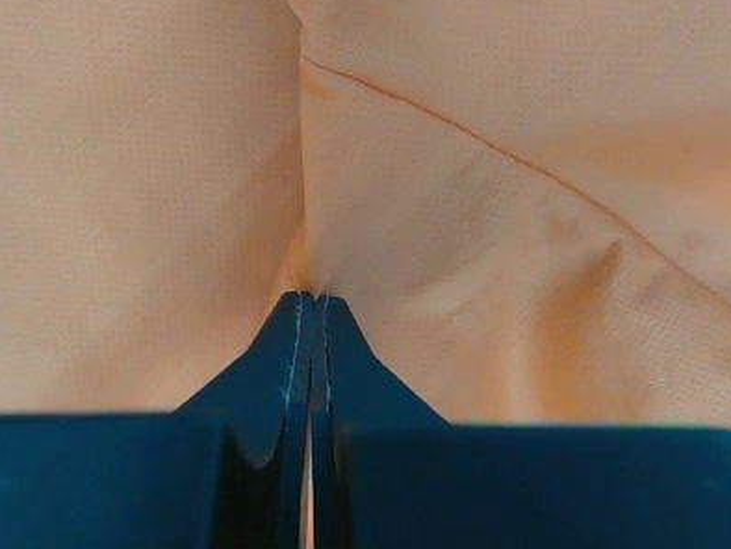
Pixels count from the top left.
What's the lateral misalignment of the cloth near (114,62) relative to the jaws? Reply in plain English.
The arm's lateral step to align the jaws with the cloth near (114,62) is 0.040 m to the left.
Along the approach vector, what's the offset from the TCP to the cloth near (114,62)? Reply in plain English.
Depth-wise, along the approach, the cloth near (114,62) lies in front of the fingers by 0.037 m.
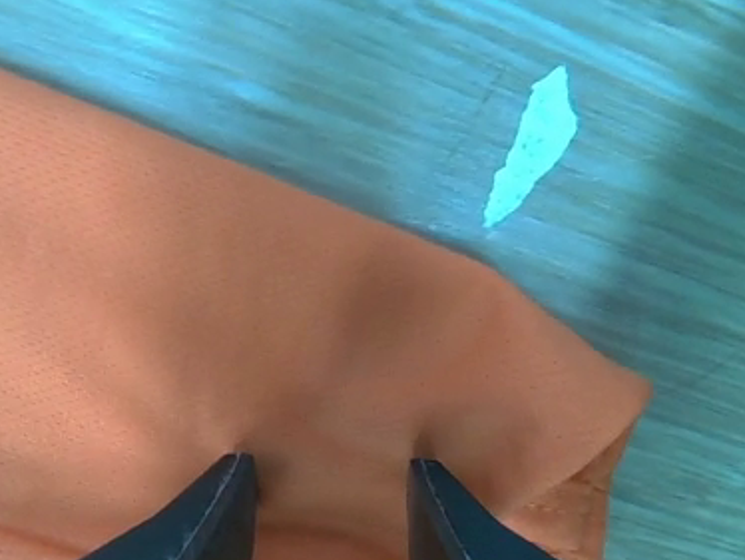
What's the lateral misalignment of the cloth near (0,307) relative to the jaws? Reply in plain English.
The arm's lateral step to align the jaws with the cloth near (0,307) is 0.058 m to the left.
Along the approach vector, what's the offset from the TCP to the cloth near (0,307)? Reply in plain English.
Depth-wise, along the approach, the cloth near (0,307) lies in front of the fingers by 0.016 m.
